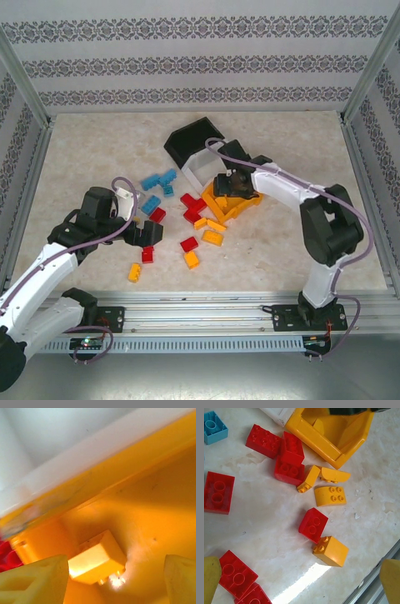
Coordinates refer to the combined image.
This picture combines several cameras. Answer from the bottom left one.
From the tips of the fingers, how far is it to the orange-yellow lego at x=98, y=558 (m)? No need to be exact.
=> 0.03 meters
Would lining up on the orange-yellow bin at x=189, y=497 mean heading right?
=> Yes
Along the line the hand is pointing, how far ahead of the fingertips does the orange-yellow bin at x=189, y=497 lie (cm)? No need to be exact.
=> 6 centimeters
